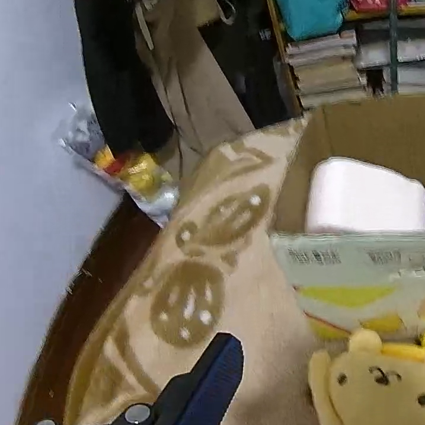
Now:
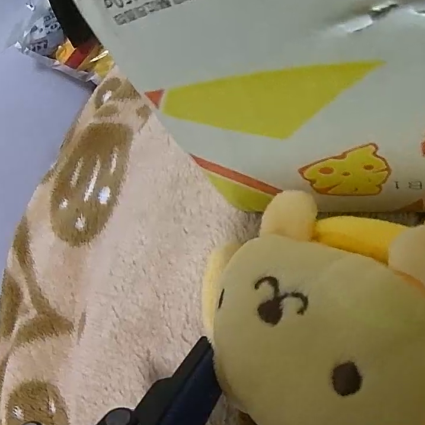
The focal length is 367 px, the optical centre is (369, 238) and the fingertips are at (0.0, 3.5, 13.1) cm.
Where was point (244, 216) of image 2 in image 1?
[320, 340]
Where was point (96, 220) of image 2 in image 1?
[199, 333]
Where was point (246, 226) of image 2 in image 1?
[324, 345]
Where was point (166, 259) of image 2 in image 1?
[267, 362]
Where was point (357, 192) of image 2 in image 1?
[386, 330]
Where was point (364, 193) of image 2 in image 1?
[390, 331]
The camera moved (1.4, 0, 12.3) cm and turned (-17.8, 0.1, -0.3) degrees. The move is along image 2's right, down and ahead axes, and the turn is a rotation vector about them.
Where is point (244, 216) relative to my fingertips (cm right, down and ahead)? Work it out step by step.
Same point in image 1: (320, 340)
Lens distortion: small
Corrected for the turn = (320, 340) rotated by (17.8, -0.1, 0.3) degrees = (321, 223)
Disparity in x = 321 - 244 = 77 px
Pixels from centre = 321 - 369 = -48 px
Depth = (focal length * move right - pixels from centre * move ahead) / disparity = (367 * 1.4 - (-48) * 12.3) / 77 = (513.8 - (-590.4)) / 77 = 1104.2 / 77 = 14.3 cm
Right of the camera: about -5.1 cm
Down from the camera: about -0.9 cm
From the fingertips = (right, down, depth) - fingertips = (-5.1, -0.9, 14.3) - (0.0, 3.5, 13.1) = (-5.1, -4.4, 1.2) cm
If I closed now, would that point be between the fingertips? no
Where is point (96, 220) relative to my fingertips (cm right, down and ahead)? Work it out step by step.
Same point in image 1: (199, 333)
Lens distortion: too large to triangulate
Estimated depth: about 17.1 cm
Right of the camera: about -16.0 cm
Down from the camera: about -1.1 cm
From the fingertips = (right, down, depth) - fingertips = (-16.0, -1.1, 17.1) - (0.0, 3.5, 13.1) = (-16.0, -4.6, 4.0) cm
If I closed now, would that point be between the fingertips? no
